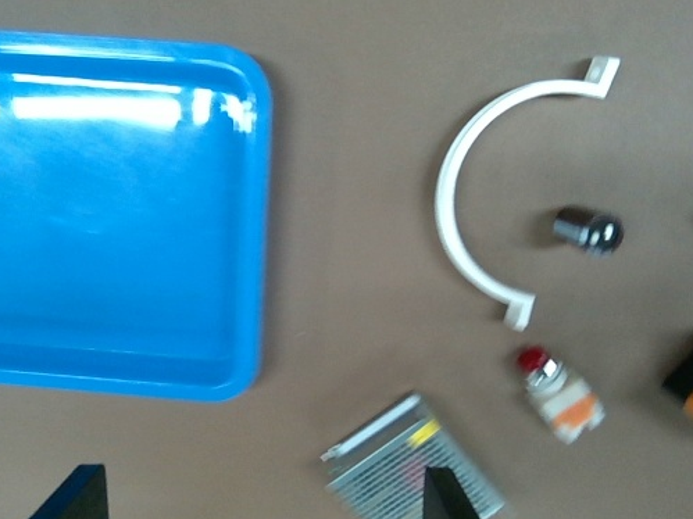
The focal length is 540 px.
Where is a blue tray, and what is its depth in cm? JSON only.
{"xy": [59, 190], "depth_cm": 41.6}
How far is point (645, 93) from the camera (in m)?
0.383
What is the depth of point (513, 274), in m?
0.425
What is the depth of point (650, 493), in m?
0.481
